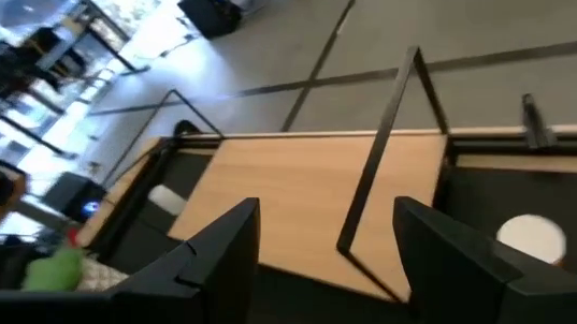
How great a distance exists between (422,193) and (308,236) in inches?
4.89

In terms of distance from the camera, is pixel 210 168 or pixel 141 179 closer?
pixel 210 168

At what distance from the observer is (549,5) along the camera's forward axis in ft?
4.669

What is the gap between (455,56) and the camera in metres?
1.484

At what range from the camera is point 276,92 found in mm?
1907

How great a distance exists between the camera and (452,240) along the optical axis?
73 millimetres

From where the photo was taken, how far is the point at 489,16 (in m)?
1.532

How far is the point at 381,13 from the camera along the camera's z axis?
1.898m

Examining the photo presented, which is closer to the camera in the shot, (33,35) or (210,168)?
(210,168)

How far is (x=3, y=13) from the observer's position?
8.034 feet

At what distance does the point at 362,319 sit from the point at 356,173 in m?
0.150

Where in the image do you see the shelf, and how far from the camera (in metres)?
(282,197), 0.403 metres

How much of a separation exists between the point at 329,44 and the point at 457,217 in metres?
1.753

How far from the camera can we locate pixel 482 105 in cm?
128.2

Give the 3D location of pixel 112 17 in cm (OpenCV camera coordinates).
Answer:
(-138.3, -113.7, 276.5)

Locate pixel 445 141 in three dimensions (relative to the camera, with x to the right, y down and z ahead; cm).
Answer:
(17.6, -2.3, 38.2)

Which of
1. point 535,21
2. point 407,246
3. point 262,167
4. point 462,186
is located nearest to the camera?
point 407,246

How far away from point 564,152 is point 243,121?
164.1 centimetres
